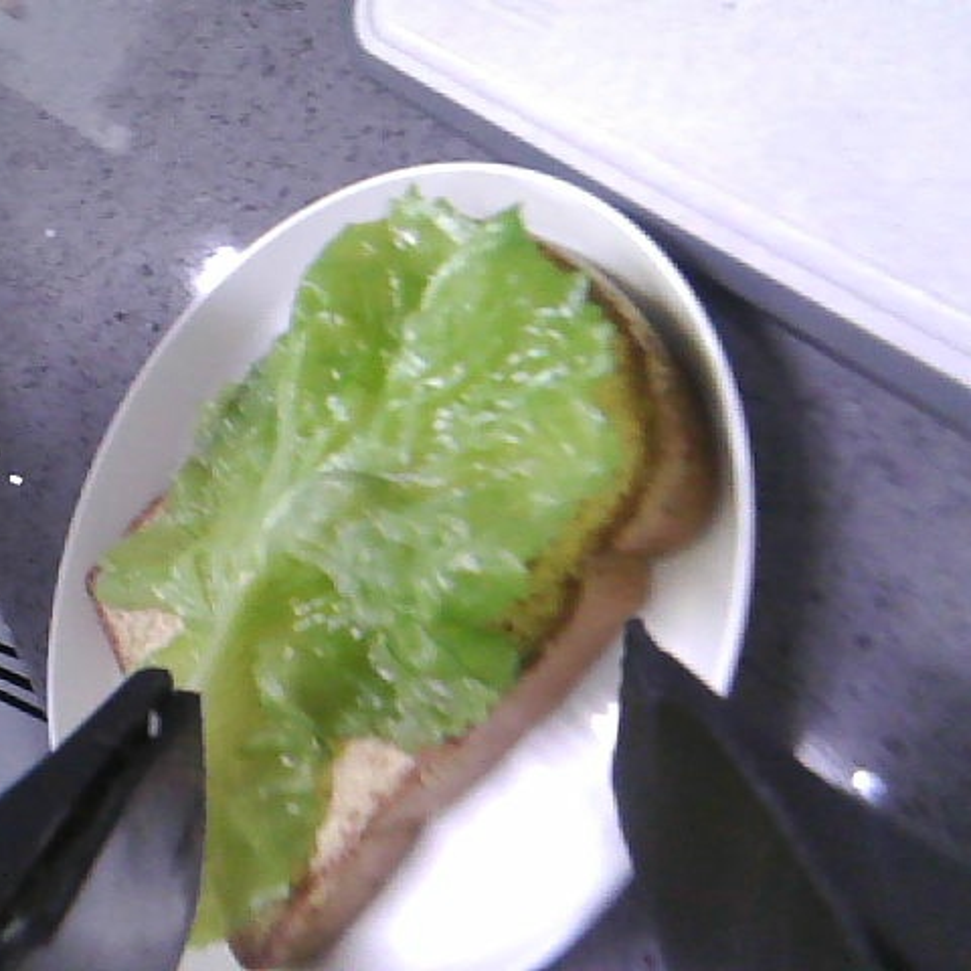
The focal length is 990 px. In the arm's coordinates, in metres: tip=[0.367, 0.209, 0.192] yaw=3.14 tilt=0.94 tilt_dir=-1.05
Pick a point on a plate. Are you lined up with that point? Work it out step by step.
Plate: at (516, 868)
Spot straight below the gripper: (652, 785)
Error right in the picture ≈ -0.027 m
Error up in the picture ≈ -0.013 m
Picture right, in the arm's axes = (cos(yaw), sin(yaw)) = (cos(3.14), sin(3.14)) = (-1.000, 0.002)
Picture up, in the arm's axes = (-sin(yaw), cos(yaw)) = (-0.002, -1.000)
Move = error right × picture right + error up × picture up = -0.027 × (-1.000, 0.002) + (-0.013) × (-0.002, -1.000) = (0.027, 0.013) m
New position = tip + move = (0.367, 0.209) + (0.027, 0.013) = (0.394, 0.222) m
Distance to move = √(0.027² + 0.013²) = 0.030 m
Lined up (within 0.02 m)? 0.030 ≥ 0.02, so no
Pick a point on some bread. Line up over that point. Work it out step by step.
Bread: at (385, 789)
Spot straight below the gripper: (652, 785)
Error right in the picture ≈ -0.045 m
Error up in the picture ≈ 0.001 m
Picture right, in the arm's axes = (cos(yaw), sin(yaw)) = (cos(3.14), sin(3.14)) = (-1.000, 0.002)
Picture up, in the arm's axes = (-sin(yaw), cos(yaw)) = (-0.002, -1.000)
Move = error right × picture right + error up × picture up = -0.045 × (-1.000, 0.002) + 0.001 × (-0.002, -1.000) = (0.045, -0.001) m
New position = tip + move = (0.367, 0.209) + (0.045, -0.001) = (0.412, 0.208) m
Distance to move = √(0.045² + (-0.001)²) = 0.045 m
Already lined up (within 0.02 m)? 0.045 ≥ 0.02, so no
